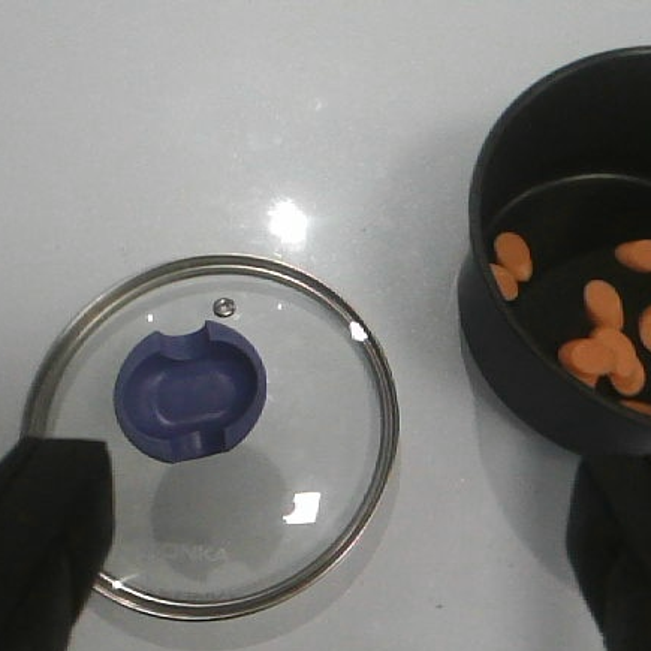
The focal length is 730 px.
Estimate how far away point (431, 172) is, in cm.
39.6
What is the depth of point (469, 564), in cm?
32.3
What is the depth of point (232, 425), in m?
0.29
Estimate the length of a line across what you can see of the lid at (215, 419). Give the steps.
Actual size: about 17.1 cm
Opposite edges: (147, 271), (295, 591)
Size in pixels = sqrt((295 - 147)^2 + (591 - 271)^2) = 353 px
